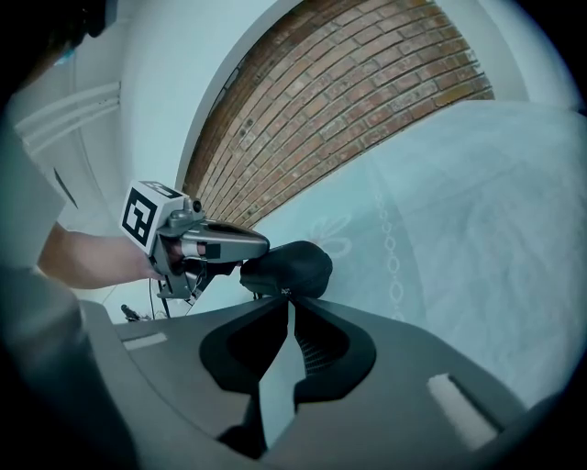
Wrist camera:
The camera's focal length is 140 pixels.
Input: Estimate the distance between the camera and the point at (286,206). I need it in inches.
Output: 26.2 in
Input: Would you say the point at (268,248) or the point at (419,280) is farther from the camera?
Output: The point at (268,248)
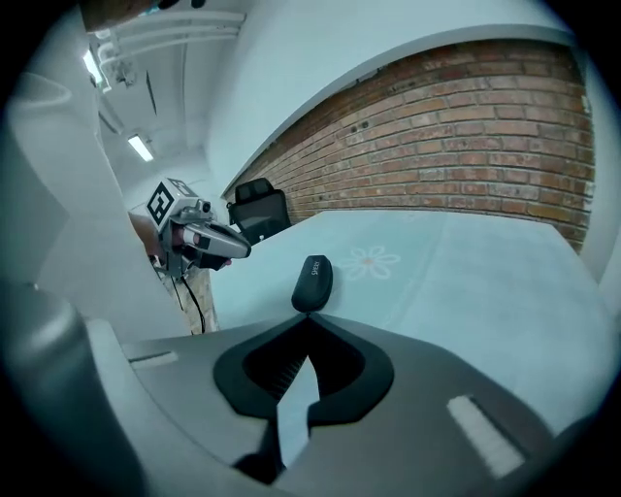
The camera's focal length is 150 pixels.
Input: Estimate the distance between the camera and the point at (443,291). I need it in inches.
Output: 8.0 in
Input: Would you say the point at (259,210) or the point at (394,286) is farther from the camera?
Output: The point at (259,210)
